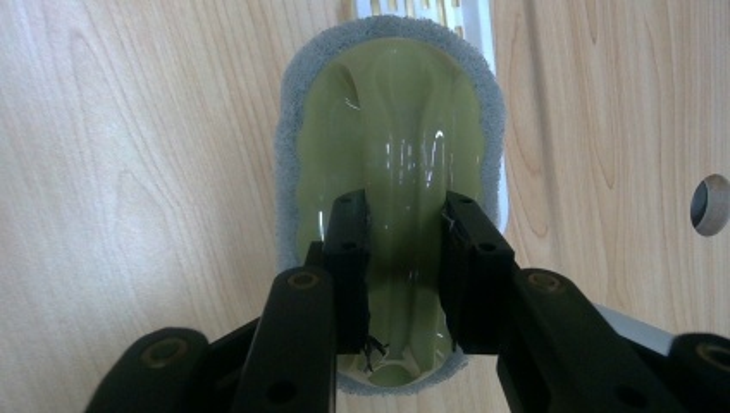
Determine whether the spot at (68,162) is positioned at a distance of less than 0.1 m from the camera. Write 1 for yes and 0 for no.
0
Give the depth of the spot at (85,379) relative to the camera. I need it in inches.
The depth is 6.8 in.
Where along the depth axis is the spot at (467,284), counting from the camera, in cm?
I'd say 7.8 cm.
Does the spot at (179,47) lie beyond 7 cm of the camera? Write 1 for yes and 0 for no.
1
